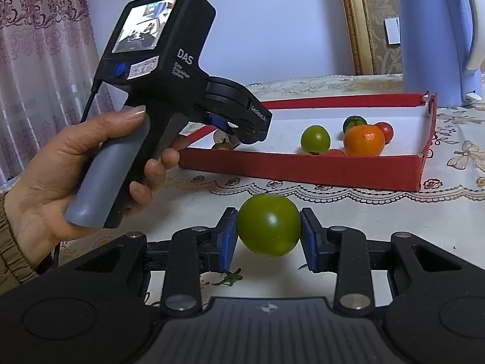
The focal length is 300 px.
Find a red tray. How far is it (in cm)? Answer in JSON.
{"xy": [277, 157], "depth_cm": 29.9}
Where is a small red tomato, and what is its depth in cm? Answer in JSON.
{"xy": [385, 127], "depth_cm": 32.6}
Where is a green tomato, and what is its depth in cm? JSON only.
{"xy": [268, 220], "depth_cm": 12.6}
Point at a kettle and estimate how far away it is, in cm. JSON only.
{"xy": [445, 10], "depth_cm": 36.0}
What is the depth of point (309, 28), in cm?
106.2
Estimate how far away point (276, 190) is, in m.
0.298
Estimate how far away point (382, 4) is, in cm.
87.0
